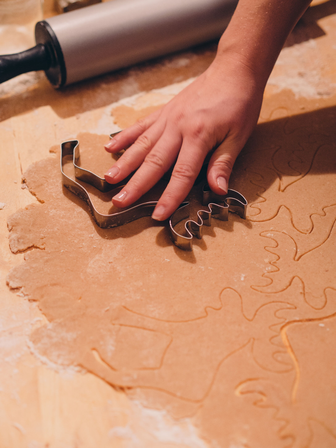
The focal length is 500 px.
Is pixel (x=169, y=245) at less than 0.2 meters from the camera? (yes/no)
No
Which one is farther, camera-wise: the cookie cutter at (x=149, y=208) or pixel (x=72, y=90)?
Pixel (x=72, y=90) is the farther one.
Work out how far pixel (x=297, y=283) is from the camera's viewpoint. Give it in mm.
The camera is 378 millimeters from pixel (x=297, y=283).
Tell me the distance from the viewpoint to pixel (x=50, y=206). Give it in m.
0.42 meters.
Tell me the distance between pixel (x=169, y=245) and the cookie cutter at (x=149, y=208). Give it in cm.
About 4 centimeters apart.
